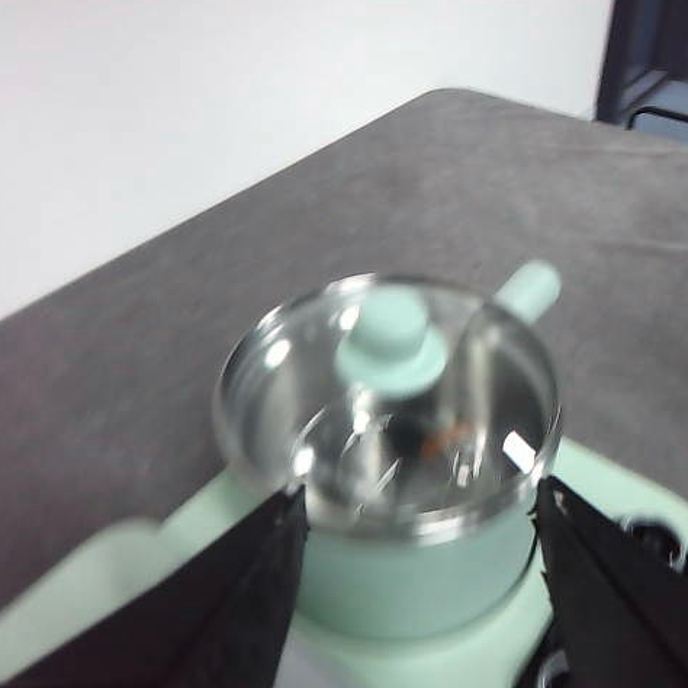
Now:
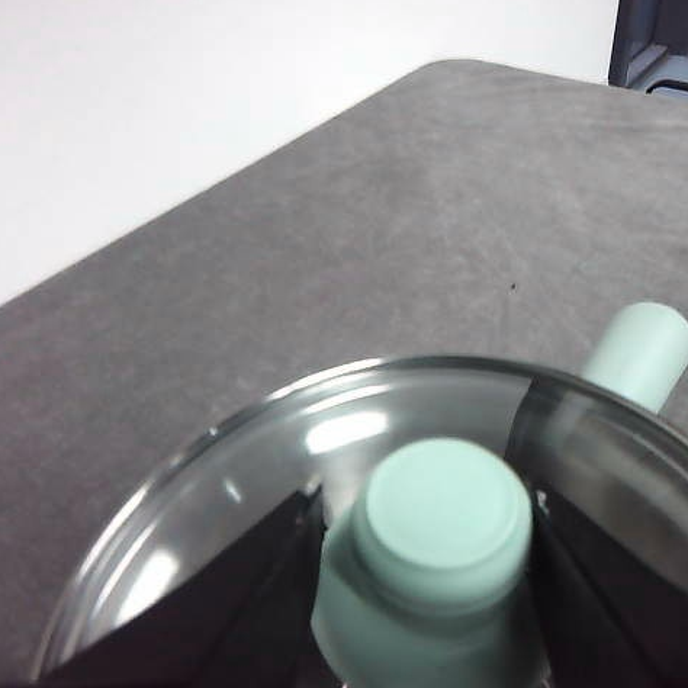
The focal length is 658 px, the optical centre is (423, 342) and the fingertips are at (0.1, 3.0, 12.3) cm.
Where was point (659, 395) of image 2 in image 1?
[534, 313]
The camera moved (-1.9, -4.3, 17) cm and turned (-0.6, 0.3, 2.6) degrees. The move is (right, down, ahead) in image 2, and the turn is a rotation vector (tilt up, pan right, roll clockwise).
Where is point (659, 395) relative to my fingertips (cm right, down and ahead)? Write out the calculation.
Same point in image 1: (534, 313)
Lens distortion: small
With the camera's turn undone = (534, 313) rotated by (0.6, -0.3, -2.6) degrees = (529, 301)
Parallax in x = 529 - 659 = -130 px
Pixels from centre = 529 - 423 = 106 px
Depth = (focal length * move right - pixels from centre * move ahead) / parallax = (658 * (-1.9) - 106 * 17) / (-130) = (-1250.2 - 1802) / (-130) = -3052.2 / (-130) = 23.5 cm
Right of the camera = (x - centre x) * depth / focal length = (659 - 423) * 23.5 / 658 = 8.4 cm
Down from the camera = (y - centre y) * depth / focal length = (395 - 342) * 23.5 / 658 = 1.9 cm
Offset = (right, down, depth) - fingertips = (8.4, 1.9, 23.5) - (0.1, 3.0, 12.3) = (8.3, -1.1, 11.2) cm
Would the fingertips close on that exact spot? no
